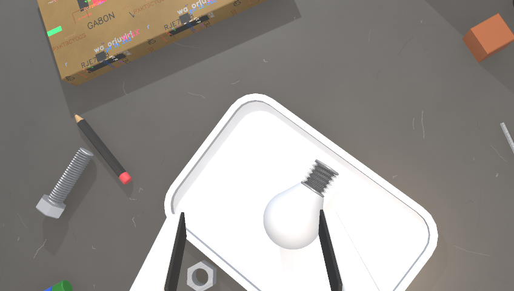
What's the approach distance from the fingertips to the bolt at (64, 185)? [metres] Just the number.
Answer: 0.246
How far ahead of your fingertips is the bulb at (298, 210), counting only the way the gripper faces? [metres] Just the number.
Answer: 0.166
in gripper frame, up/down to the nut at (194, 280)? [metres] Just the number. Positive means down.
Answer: 0.206
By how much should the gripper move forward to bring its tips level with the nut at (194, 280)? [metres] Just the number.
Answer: 0.180
